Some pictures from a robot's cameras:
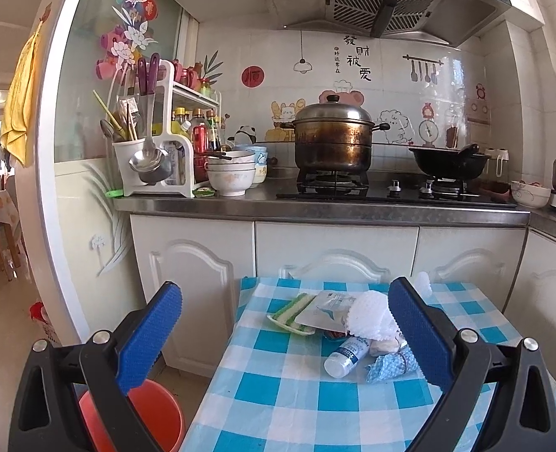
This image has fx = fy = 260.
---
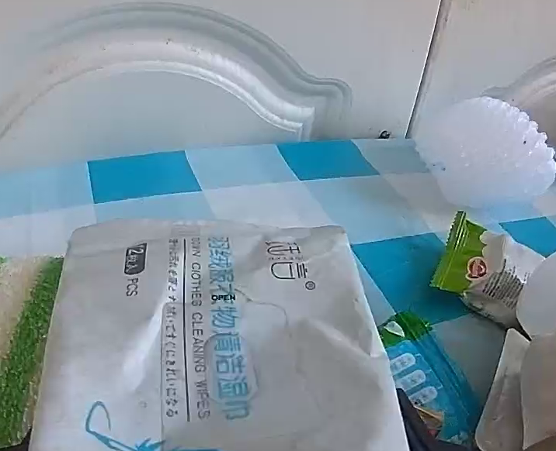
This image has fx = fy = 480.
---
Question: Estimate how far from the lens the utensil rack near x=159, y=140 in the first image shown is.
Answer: 0.595 m

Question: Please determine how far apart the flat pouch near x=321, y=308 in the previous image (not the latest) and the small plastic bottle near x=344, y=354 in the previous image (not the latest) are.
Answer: 0.108 m

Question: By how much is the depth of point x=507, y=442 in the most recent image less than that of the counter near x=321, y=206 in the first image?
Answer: 0.430 m

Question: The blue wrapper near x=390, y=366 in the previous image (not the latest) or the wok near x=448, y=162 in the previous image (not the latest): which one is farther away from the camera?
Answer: The wok

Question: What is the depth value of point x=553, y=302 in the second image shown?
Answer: 0.160 m

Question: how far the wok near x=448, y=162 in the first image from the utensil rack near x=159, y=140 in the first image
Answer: 0.850 m

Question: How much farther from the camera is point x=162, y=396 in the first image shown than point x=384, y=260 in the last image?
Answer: 0.137 m

